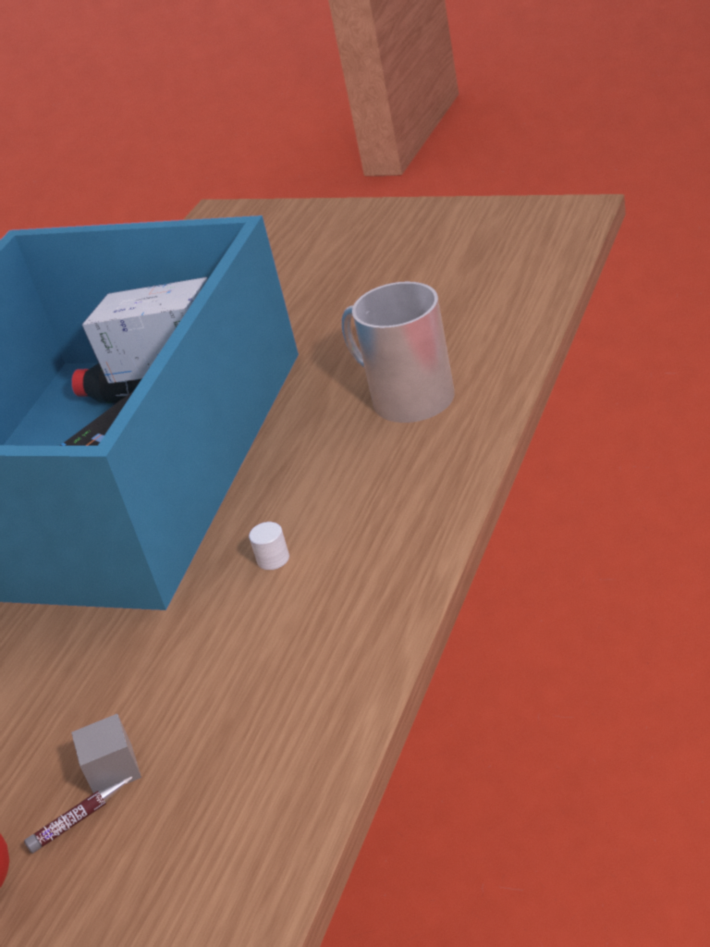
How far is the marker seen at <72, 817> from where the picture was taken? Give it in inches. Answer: 36.8
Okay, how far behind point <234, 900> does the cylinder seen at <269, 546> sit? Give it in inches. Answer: 9.7
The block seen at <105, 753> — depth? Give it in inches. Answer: 37.1
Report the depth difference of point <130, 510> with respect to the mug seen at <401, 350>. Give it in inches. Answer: -6.4
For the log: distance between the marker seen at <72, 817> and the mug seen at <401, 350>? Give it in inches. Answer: 20.7
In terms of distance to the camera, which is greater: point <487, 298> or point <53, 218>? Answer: point <53, 218>
